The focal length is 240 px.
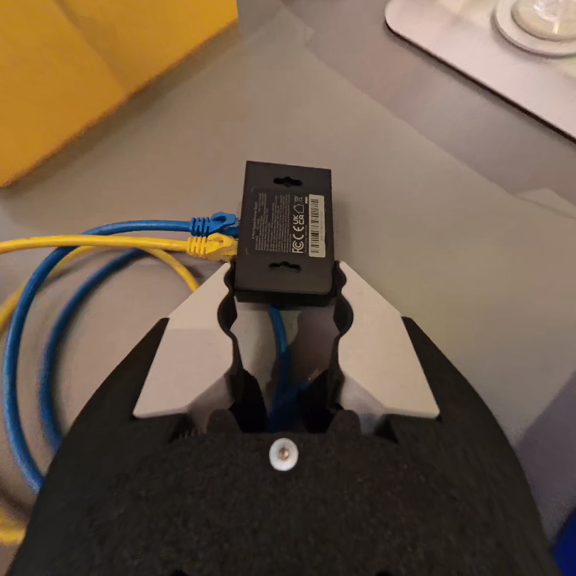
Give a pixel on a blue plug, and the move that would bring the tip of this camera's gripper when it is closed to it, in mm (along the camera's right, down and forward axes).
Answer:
[215, 223], offset (-41, -22, -13)

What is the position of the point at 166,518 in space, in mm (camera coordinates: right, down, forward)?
(-21, 40, 42)

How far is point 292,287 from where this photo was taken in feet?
0.408

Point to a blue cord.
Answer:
(280, 343)

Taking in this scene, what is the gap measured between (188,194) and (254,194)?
79mm

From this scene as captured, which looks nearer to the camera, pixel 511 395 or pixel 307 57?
pixel 511 395

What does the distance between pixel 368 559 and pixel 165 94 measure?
1.009 feet

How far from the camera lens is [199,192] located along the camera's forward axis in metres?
0.188

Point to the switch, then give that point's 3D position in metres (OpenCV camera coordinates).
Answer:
(285, 230), at (-0.001, -0.032, 0.134)

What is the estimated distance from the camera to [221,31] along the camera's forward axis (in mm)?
232

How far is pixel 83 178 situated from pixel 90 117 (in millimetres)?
58

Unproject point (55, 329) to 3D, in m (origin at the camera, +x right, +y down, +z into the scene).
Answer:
(-0.157, 0.028, 0.163)

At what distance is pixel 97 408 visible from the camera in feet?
0.203

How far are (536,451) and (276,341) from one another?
5.86 inches

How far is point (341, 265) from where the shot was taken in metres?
0.126

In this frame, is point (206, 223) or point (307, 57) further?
point (307, 57)

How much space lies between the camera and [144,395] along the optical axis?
0.065 metres

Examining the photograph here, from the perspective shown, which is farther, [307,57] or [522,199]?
[307,57]

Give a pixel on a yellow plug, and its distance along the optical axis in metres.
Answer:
(215, 246), 0.133 metres

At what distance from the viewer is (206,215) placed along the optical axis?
0.599ft

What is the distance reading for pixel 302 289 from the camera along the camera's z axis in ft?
0.409
